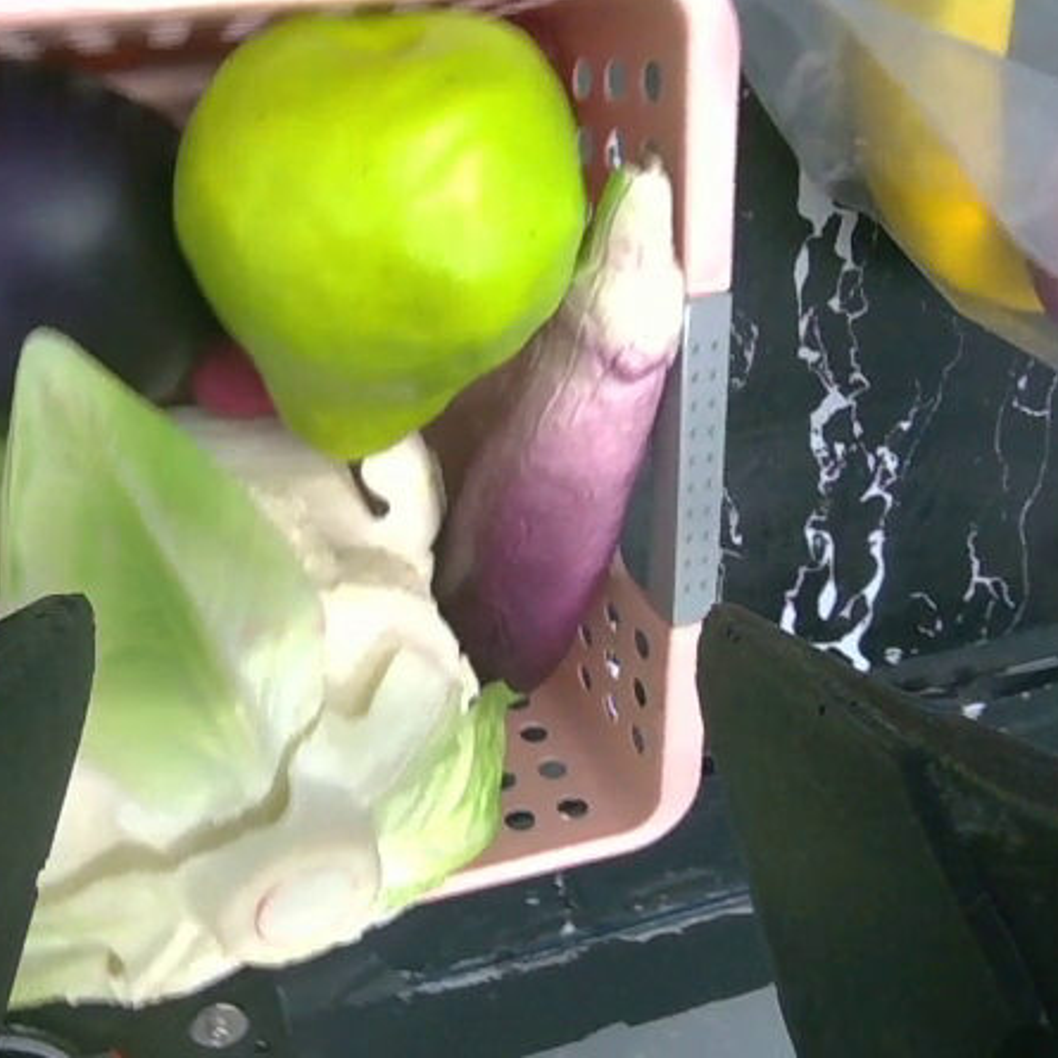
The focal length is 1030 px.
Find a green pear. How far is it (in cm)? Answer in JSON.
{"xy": [379, 189], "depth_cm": 15.6}
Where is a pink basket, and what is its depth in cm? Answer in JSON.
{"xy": [624, 10], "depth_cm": 19.7}
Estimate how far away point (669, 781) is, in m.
0.26
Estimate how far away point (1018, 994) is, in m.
0.07
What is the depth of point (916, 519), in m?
0.35
